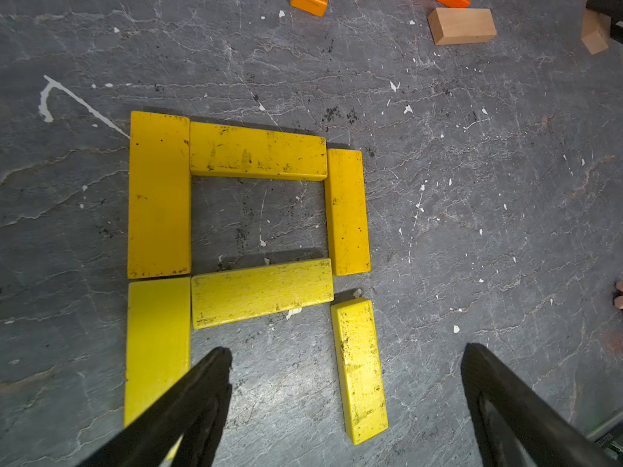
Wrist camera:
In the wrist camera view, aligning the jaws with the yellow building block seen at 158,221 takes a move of 4.3 inches left and 0.6 inches up.
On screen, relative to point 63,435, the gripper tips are higher.
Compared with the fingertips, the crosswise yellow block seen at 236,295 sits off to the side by 2.7 inches left.
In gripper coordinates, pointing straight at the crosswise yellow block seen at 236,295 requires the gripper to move down.
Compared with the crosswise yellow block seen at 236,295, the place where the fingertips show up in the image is lower.
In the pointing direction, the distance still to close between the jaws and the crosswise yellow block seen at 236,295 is 2.6 inches.
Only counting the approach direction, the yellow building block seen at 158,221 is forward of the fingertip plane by 2.9 inches.
